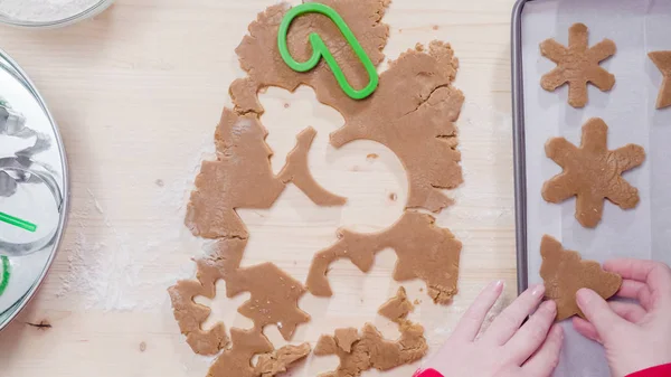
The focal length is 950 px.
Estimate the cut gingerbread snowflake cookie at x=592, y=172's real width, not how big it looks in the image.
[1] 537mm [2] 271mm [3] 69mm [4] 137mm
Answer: 3
